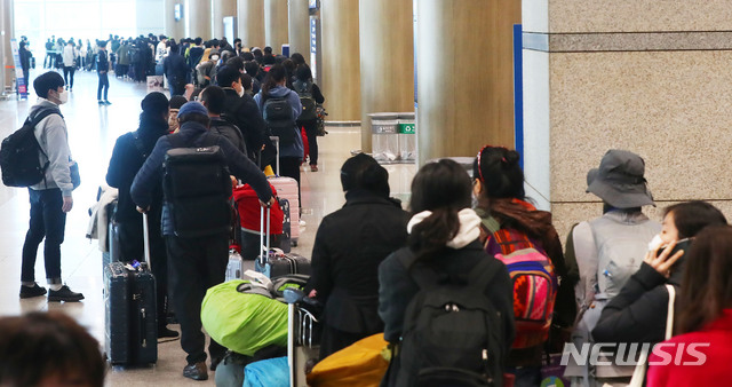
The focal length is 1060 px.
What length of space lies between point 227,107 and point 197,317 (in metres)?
3.37

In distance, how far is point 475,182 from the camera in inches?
170

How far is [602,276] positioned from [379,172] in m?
1.07

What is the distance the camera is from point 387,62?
17.6 m

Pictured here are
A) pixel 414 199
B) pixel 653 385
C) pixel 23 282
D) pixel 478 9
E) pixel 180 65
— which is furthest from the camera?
pixel 180 65

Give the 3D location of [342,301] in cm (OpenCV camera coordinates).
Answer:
(-10, 46, 450)

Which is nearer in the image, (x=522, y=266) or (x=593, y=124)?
(x=522, y=266)

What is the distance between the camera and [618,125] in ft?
20.9

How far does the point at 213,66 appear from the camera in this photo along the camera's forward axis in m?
17.9

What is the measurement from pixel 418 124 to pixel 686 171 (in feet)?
17.5

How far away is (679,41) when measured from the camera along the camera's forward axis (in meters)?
6.38

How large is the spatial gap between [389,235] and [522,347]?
0.81m

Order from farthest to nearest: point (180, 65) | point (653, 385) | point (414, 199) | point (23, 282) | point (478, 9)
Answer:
1. point (180, 65)
2. point (478, 9)
3. point (23, 282)
4. point (414, 199)
5. point (653, 385)

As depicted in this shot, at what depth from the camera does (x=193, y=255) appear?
20.5ft

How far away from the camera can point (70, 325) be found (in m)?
1.83

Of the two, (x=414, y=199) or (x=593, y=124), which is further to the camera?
(x=593, y=124)

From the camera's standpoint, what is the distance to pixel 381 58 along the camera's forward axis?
17.6 m

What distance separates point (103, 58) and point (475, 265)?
29.3 m

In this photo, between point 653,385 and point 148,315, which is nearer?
point 653,385

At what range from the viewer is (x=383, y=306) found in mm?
3734

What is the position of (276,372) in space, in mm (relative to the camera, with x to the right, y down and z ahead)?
(-434, 864, 5102)

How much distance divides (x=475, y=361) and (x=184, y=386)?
3375 millimetres

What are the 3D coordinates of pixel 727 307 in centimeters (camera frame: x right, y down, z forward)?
(99, 31, 289)
